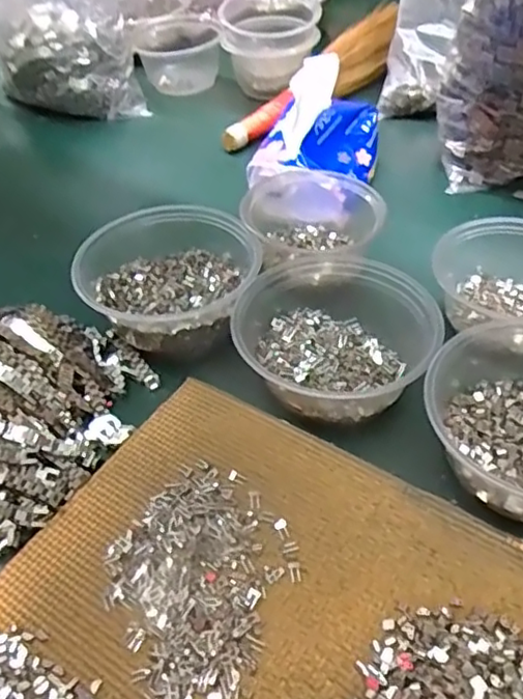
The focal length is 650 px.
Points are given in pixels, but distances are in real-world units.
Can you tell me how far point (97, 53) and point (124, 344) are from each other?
39.2cm

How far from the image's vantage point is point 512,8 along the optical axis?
1.672ft

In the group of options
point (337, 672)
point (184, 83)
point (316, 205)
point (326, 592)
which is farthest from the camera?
point (184, 83)

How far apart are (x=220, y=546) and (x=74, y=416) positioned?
141 mm

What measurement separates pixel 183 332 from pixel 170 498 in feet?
0.402

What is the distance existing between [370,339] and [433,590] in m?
0.189

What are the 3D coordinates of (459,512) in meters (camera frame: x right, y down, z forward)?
(0.116, 0.095, 0.378)

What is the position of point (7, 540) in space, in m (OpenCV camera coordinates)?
(-0.147, 0.111, 0.376)

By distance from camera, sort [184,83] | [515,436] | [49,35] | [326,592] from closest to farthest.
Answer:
[326,592] → [515,436] → [49,35] → [184,83]

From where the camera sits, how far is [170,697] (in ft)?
1.026

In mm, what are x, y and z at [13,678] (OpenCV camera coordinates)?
(-122, 162, 320)

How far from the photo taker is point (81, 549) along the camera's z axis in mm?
371

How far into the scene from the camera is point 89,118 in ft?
2.522

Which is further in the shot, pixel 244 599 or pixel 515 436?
pixel 515 436

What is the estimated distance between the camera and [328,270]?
0.518 metres

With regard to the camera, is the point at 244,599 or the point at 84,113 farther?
the point at 84,113

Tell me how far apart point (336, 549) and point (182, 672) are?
10.6 centimetres

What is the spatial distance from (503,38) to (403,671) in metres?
0.487

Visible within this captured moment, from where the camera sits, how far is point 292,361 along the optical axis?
0.443 m

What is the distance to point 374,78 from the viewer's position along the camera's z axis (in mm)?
760

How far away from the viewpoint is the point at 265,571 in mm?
357

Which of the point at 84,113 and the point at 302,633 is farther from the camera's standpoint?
the point at 84,113

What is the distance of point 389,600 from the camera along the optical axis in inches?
13.57
